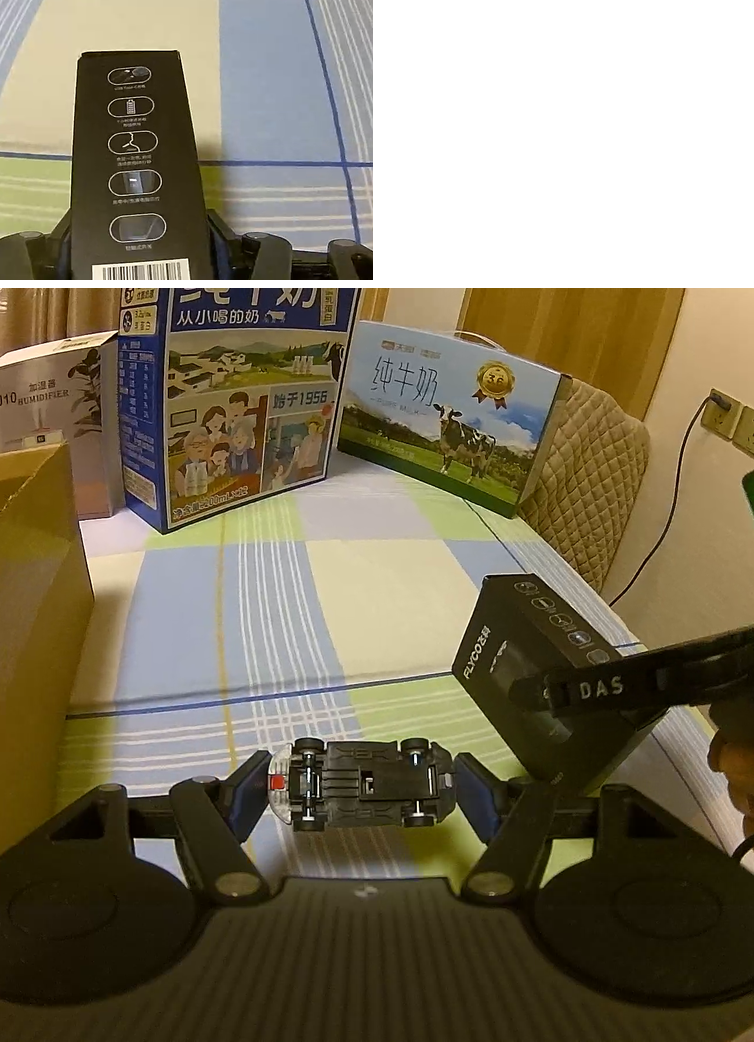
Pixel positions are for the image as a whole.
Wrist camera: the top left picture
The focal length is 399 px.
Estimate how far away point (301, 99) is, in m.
0.245
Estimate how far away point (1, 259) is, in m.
0.082
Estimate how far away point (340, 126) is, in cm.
23.1
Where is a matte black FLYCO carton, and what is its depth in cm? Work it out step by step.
Location: (137, 180)
Edges: (71, 189), (201, 189)
Apparent size = 201 − 71 = 130 px
Real size ≈ 3.8 cm
Depth = focal length × real size ÷ apparent size = 399 × 3.8 ÷ 130 = 11.7 cm
